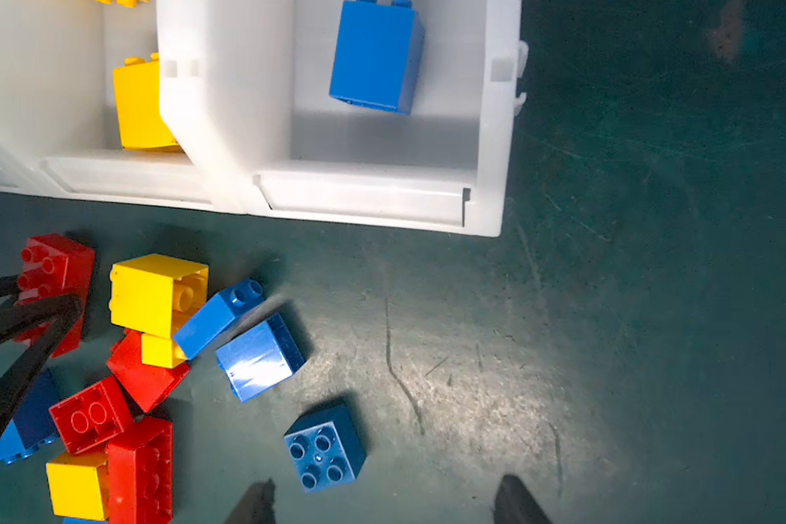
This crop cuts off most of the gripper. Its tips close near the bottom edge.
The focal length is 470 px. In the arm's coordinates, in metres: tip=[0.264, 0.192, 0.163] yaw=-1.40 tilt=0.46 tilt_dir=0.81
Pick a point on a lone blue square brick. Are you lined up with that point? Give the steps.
Lone blue square brick: at (324, 445)
Where the gripper would land: (452, 314)
Gap right in the image ≈ -0.063 m
Gap up in the image ≈ -0.065 m
Image right, in the arm's axes = (cos(yaw), sin(yaw)) = (cos(-1.40), sin(-1.40)) = (0.170, -0.985)
Image up, in the arm's axes = (-sin(yaw), cos(yaw)) = (0.985, 0.170)
Move = gap right × image right + gap up × image up = -0.063 × (0.170, -0.985) + (-0.065) × (0.985, 0.170) = (-0.075, 0.051) m
Target = tip + move = (0.264, 0.192) + (-0.075, 0.051) = (0.189, 0.243) m
Length of the move = √((-0.075)² + 0.051²) = 0.091 m
Lined up (within 0.02 m)? 0.091 ≥ 0.02, so no
